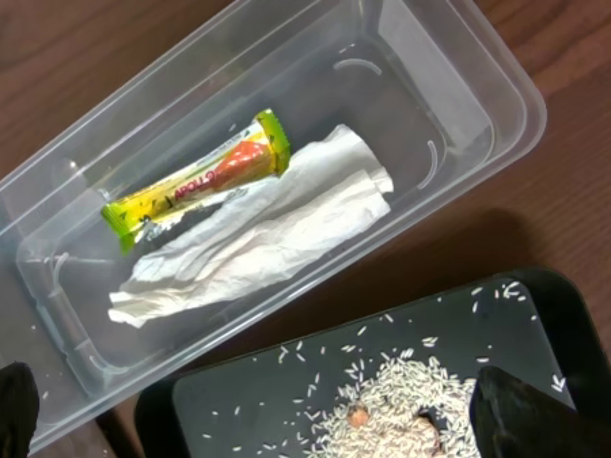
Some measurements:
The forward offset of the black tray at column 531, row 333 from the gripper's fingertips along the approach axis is 0.15 m.
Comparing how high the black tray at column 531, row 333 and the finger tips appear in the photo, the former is higher.
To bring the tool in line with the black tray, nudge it right.
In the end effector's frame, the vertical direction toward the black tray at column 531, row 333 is down.
